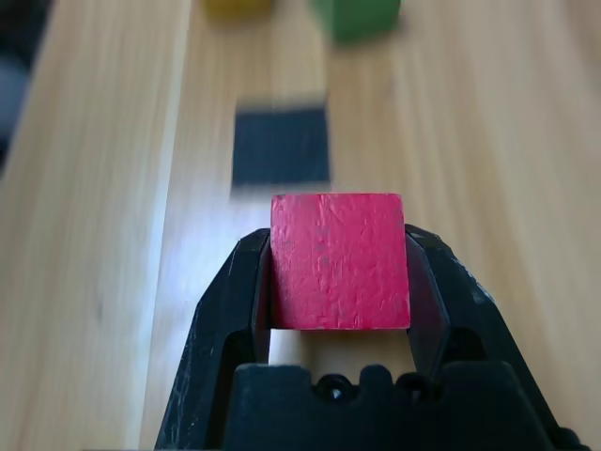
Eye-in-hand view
- What is the direct line distance between the surface at <531, 136> and the surface at <594, 191>?
A) 1.5 in
B) 1.0 in
- A
- Depth ordering question: the red block @ <337, 261> in front of the surface at <473, 215> relative to the camera?
A) Yes
B) No
- A
- Tell me how far it is between the surface at <569, 232> and the red block @ <337, 261>.
A) 4.7 in
B) 2.4 in
- A
- Would the surface at <594, 191> be more than 20 in from the camera in this shot?
A) No
B) Yes
- A
- Could you estimate how far the surface at <531, 136> is from the camera?
A) 15.1 in
B) 7.1 in
- B
